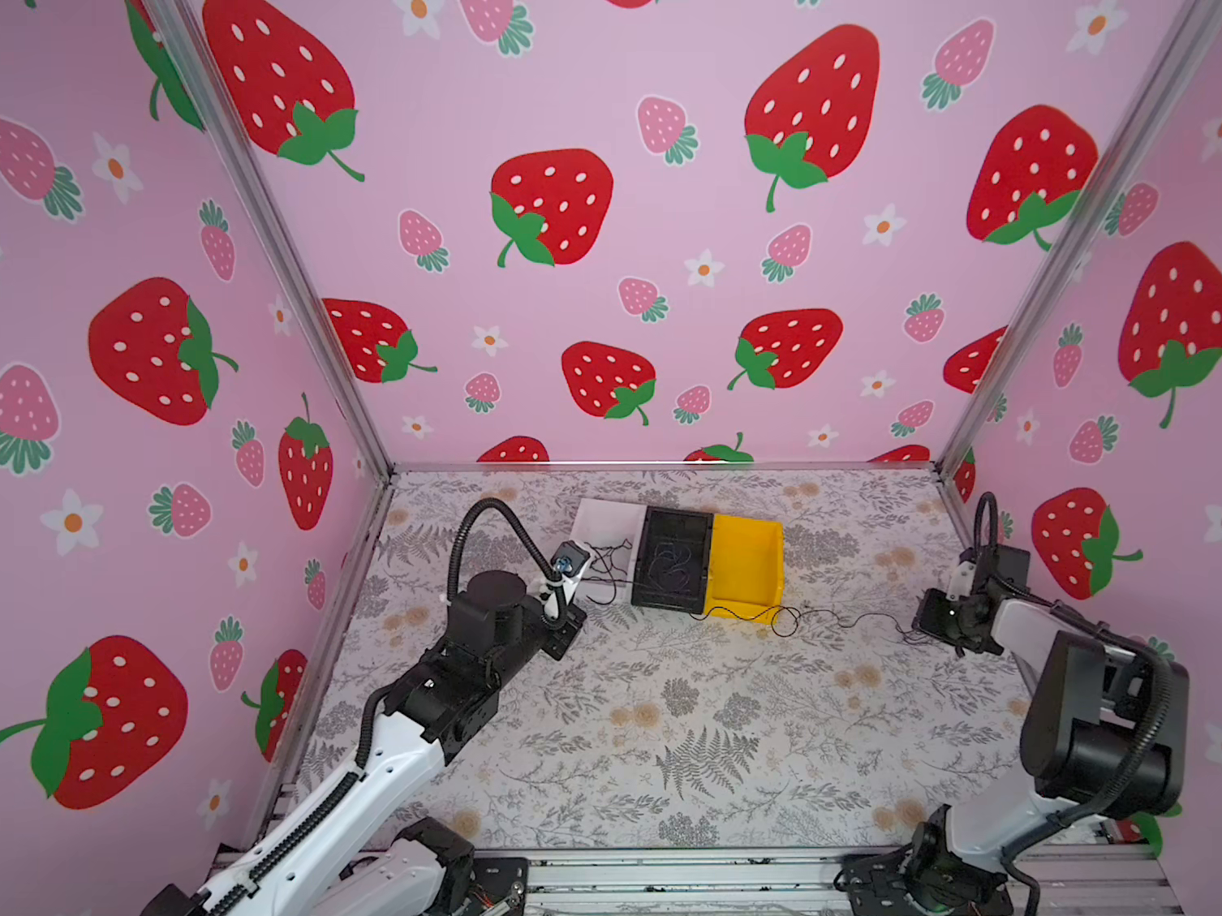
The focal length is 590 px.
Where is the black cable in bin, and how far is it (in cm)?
(664, 569), 106.3 cm
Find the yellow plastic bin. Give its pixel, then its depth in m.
(746, 582), 1.044 m
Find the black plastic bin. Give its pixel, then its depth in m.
(674, 547), 1.067 m
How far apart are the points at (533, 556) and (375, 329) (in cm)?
65.3
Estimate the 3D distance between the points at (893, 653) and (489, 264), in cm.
90.6
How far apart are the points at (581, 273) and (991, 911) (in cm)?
105.4
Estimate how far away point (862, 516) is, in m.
1.163
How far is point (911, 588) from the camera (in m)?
1.047
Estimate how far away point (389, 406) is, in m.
1.149
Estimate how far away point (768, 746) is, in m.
0.875
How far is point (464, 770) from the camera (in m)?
0.853
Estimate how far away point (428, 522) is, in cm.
114.3
